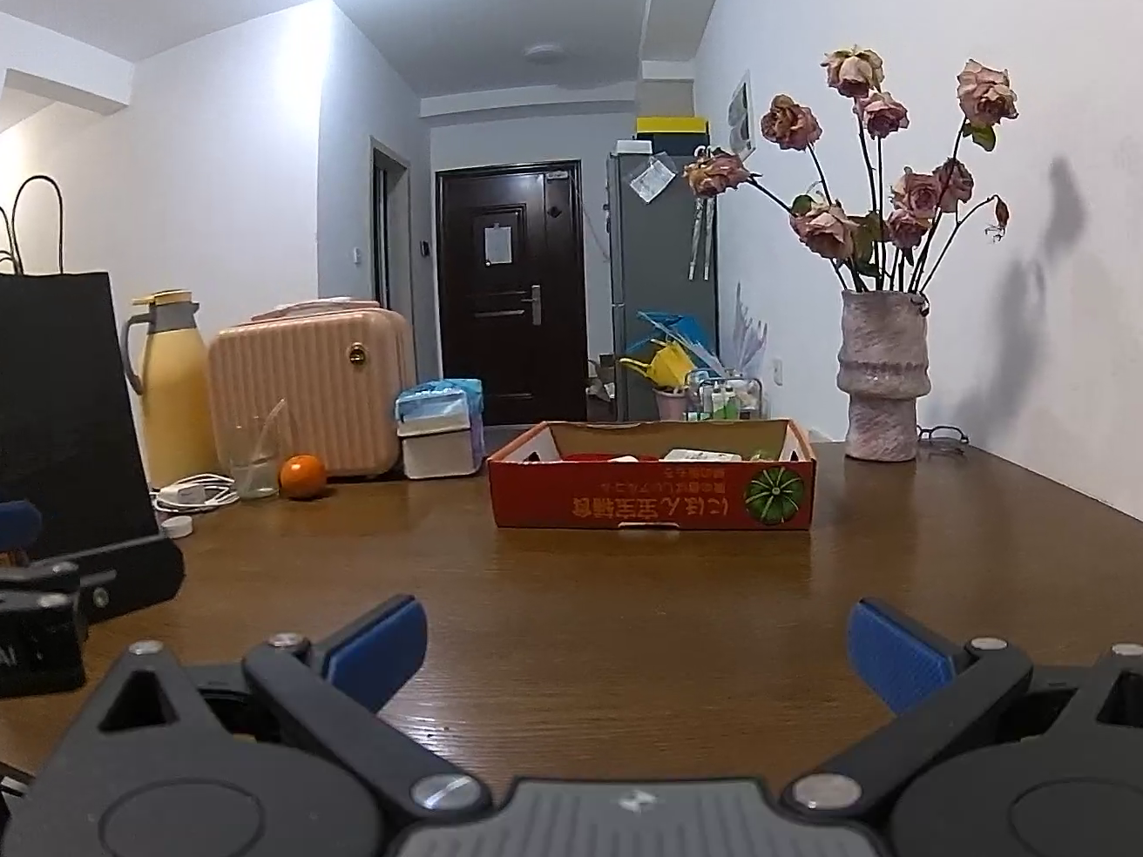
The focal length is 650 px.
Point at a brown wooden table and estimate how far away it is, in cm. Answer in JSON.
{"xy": [638, 603], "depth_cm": 48.4}
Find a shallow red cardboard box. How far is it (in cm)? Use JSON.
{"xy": [650, 501], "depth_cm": 63.2}
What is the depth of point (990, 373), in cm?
90.5
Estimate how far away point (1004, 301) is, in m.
0.843
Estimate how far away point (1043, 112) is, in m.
0.661
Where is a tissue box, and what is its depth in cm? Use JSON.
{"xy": [438, 430], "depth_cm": 83.8}
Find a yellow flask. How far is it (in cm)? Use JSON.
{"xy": [171, 394], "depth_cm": 79.6}
